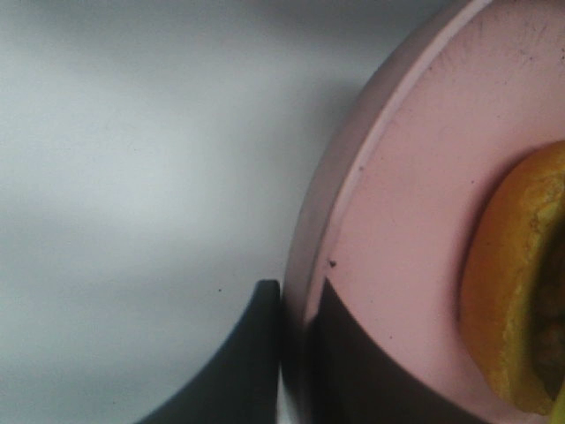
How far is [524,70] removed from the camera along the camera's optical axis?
5.06 inches

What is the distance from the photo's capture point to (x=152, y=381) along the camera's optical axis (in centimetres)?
21.7

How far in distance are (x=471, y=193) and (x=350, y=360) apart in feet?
0.28

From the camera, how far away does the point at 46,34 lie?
0.17m

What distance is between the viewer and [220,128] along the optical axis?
0.697 feet

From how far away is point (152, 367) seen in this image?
21.5cm

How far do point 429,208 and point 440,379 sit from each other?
58mm

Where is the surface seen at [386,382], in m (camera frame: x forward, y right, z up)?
(0.070, 0.016, -0.029)

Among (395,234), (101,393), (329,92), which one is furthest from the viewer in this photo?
(329,92)

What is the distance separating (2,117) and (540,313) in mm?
194

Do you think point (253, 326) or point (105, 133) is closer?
point (253, 326)

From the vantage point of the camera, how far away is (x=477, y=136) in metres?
0.13

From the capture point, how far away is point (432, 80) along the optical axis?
0.12 meters

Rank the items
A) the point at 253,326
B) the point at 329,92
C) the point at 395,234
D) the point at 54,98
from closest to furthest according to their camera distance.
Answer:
the point at 253,326
the point at 395,234
the point at 54,98
the point at 329,92

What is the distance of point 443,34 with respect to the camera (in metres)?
0.09

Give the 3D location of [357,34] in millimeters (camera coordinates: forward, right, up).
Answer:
(247, 42, 90)

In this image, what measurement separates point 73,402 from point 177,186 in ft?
0.35

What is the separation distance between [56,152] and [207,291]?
0.10 m

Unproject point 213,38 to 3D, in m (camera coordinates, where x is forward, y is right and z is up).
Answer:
(0.203, -0.032, 0.072)

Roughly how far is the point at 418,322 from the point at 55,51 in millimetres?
163

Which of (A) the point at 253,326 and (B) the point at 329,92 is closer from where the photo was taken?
(A) the point at 253,326

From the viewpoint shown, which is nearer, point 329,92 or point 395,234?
point 395,234

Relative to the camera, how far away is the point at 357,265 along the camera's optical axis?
4.90 inches
